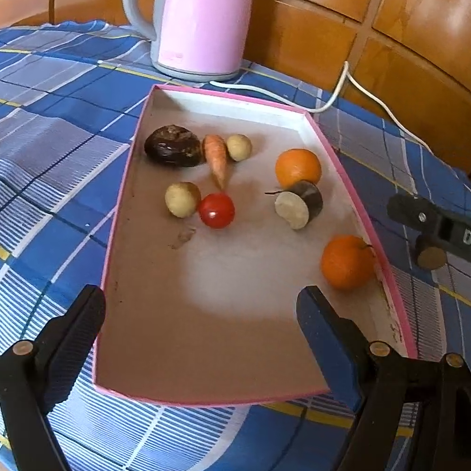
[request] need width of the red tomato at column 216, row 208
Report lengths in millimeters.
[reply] Approx. 25 millimeters
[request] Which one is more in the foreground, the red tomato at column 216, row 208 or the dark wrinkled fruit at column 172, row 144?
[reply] The red tomato
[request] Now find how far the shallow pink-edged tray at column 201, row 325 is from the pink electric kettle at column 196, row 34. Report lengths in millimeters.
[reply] Approx. 363 millimeters
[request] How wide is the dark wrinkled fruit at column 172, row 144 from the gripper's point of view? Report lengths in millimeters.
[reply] Approx. 49 millimeters
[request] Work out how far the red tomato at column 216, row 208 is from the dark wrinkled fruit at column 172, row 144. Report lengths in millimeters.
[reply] Approx. 75 millimeters
